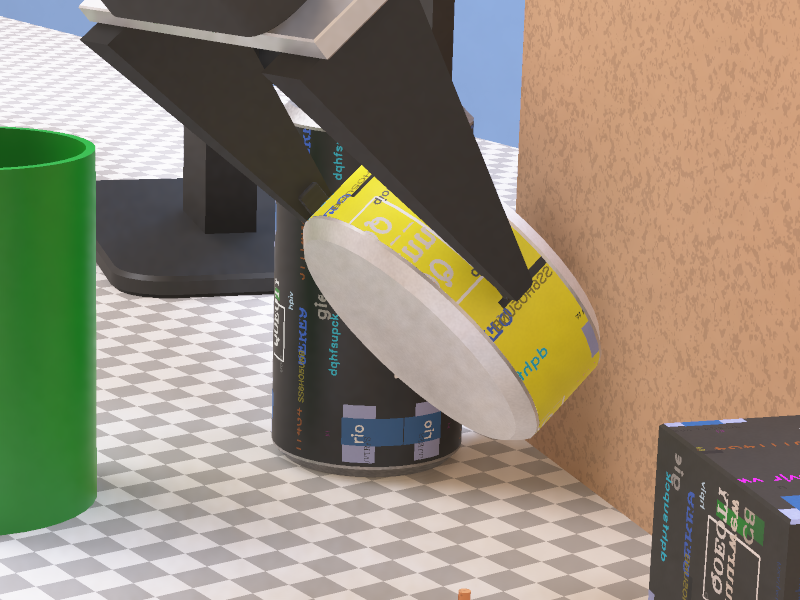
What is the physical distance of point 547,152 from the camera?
748mm

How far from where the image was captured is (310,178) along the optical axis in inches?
24.54

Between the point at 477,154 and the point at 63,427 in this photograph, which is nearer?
the point at 477,154

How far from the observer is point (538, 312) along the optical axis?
1.854 feet

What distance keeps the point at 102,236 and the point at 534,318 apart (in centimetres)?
49.9

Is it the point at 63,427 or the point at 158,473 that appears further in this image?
the point at 158,473

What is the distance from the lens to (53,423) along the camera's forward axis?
674 millimetres

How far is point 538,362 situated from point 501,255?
1.47 inches

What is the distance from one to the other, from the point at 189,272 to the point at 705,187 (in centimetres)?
37.2

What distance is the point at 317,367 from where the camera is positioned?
727mm

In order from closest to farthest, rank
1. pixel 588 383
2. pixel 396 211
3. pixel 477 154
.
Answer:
pixel 477 154
pixel 396 211
pixel 588 383

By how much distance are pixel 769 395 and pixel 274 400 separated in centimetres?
20.0

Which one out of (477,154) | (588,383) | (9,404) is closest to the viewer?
(477,154)

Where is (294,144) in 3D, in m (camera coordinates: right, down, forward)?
(-0.030, -0.044, 0.619)

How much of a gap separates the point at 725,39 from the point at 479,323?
0.129 meters

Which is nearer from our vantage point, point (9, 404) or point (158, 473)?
point (9, 404)

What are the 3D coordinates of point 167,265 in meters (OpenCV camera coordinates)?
(-0.104, -0.015, 0.978)

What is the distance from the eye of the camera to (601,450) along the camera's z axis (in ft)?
2.365

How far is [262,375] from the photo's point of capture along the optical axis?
85.0 cm

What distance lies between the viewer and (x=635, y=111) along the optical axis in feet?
2.242

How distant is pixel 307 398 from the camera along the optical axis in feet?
2.401

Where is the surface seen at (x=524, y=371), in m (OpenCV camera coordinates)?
(0.032, 0.019, 0.567)

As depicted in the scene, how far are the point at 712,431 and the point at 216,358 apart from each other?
0.371m
